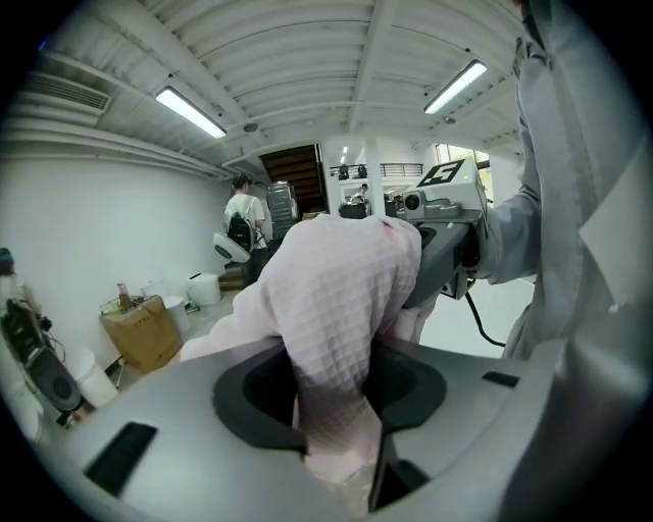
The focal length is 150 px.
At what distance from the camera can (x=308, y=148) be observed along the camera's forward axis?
290.3 centimetres

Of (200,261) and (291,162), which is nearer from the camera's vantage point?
(200,261)

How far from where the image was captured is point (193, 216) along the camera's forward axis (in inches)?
93.69

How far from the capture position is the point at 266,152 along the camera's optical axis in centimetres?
265.2

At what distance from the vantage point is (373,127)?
2.386 m

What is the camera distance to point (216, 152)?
233.0 cm

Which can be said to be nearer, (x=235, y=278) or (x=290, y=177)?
(x=235, y=278)

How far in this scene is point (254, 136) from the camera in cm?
208.0

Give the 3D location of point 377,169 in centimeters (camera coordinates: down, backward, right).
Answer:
(-174.5, -262.9, 96.6)

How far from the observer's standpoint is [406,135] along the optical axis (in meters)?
2.444

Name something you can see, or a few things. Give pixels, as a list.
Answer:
- cloth (341, 305)

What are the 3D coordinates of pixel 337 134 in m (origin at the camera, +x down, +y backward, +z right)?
(-2.371, -2.403, 0.199)

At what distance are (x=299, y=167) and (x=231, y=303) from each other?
3.288m

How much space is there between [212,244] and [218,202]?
1.125 meters

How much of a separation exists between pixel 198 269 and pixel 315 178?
3.401 metres

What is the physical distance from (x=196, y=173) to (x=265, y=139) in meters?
1.580

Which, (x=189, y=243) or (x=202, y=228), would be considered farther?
(x=202, y=228)

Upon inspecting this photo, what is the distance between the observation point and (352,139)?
8.285ft
